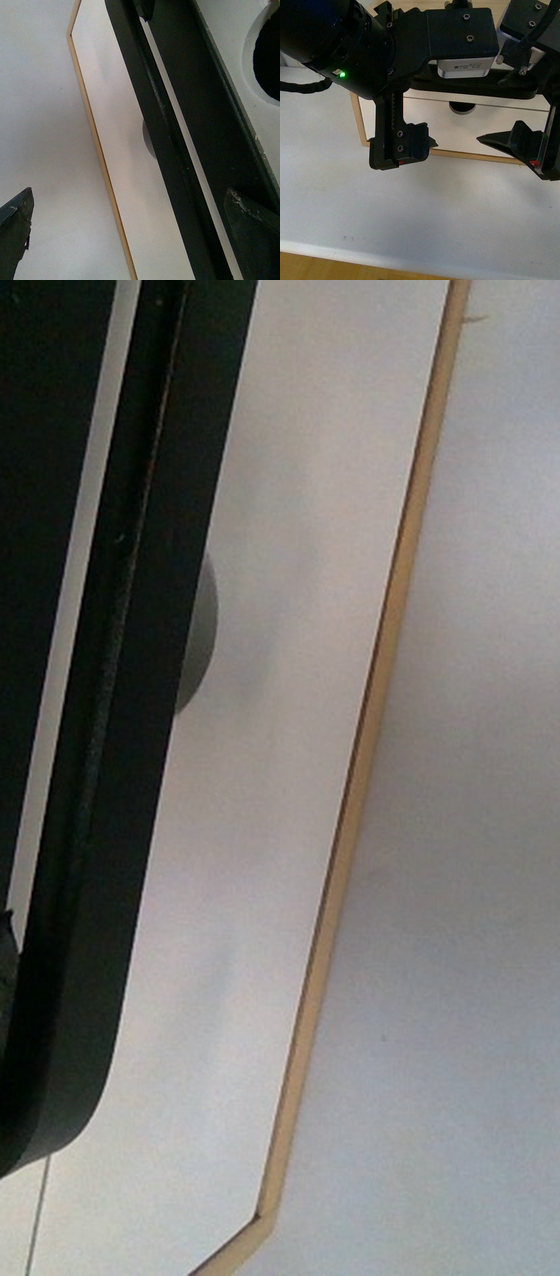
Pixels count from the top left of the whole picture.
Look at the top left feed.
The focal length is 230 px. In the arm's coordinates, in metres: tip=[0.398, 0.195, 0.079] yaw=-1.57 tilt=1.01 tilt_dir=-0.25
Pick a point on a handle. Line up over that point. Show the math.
Handle: pixel (164, 146)
Going straight down, the gripper lands at: (57, 223)
Offset right in the picture ~ 0.007 m
Offset up in the picture ~ 0.015 m
Picture right, in the arm's axes = (cos(yaw), sin(yaw)) = (cos(-1.57), sin(-1.57)) = (0.001, -1.000)
Picture up, in the arm's axes = (-sin(yaw), cos(yaw)) = (1.000, 0.001)
Move = offset right * picture right + offset up * picture up = 0.007 * (0.001, -1.000) + 0.015 * (1.000, 0.001) = (0.015, -0.007) m
Target = tip + move = (0.398, 0.195) + (0.015, -0.007) = (0.413, 0.188) m
Length of the move = sqrt(0.015**2 + (-0.007)**2) = 0.017 m
Lined up before the move (within 0.02 m)? 0.017 < 0.02, so yes
